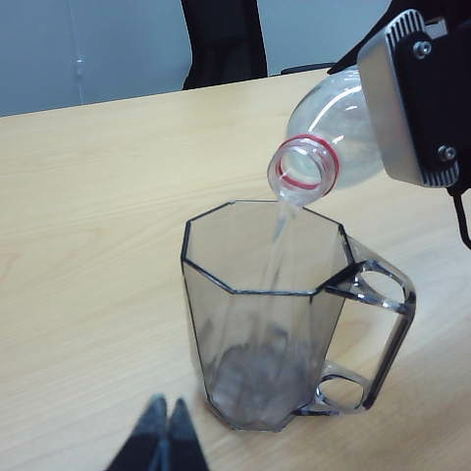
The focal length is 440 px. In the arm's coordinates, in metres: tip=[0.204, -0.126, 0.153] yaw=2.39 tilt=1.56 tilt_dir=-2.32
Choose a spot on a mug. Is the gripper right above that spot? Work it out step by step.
Mug: at (263, 315)
Spot straight below the gripper: below the image
Offset right in the image ≈ 0.028 m
Offset up in the image ≈ 0.081 m
Image right, in the arm's axes = (cos(yaw), sin(yaw)) = (cos(2.39), sin(2.39)) = (-0.731, 0.683)
Image up, in the arm's axes = (-sin(yaw), cos(yaw)) = (-0.683, -0.731)
Move = offset right × image right + offset up × image up = 0.028 × (-0.731, 0.683) + 0.081 × (-0.683, -0.731) = (-0.076, -0.040) m
New position = tip + move = (0.204, -0.126) + (-0.076, -0.040) = (0.128, -0.166) m
Length of the move = √((-0.076)² + (-0.040)²) = 0.086 m
Lined up (within 0.02 m)? 0.086 ≥ 0.02, so no
